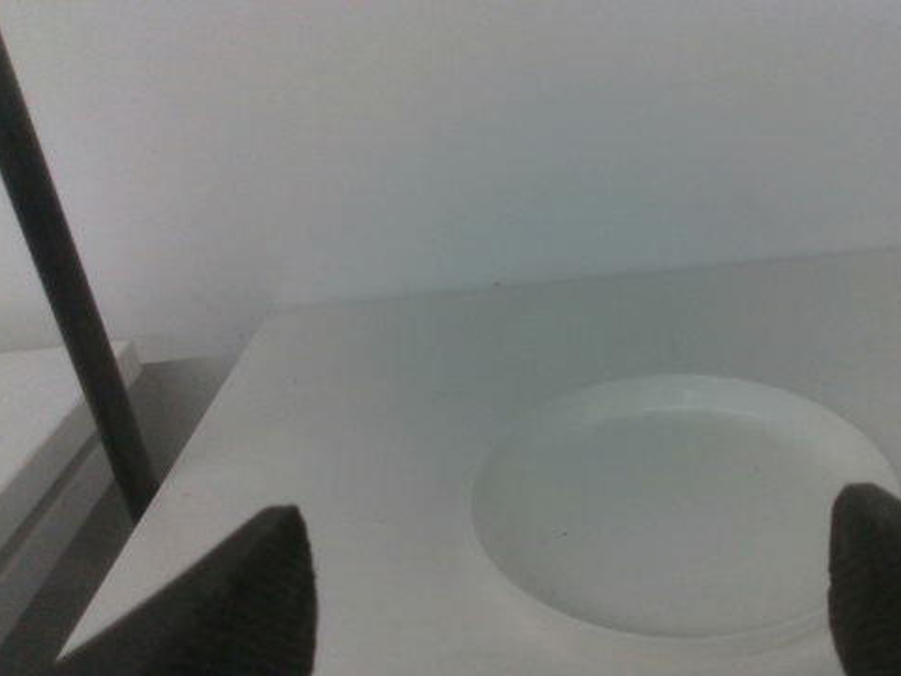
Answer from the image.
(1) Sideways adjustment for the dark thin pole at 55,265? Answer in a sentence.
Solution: The left-right offset of the dark thin pole at 55,265 with respect to the end effector is 9.4 inches to the left.
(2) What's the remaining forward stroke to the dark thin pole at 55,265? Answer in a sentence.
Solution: The remaining forward travel before the fingers are even with the dark thin pole at 55,265 is 11.6 inches.
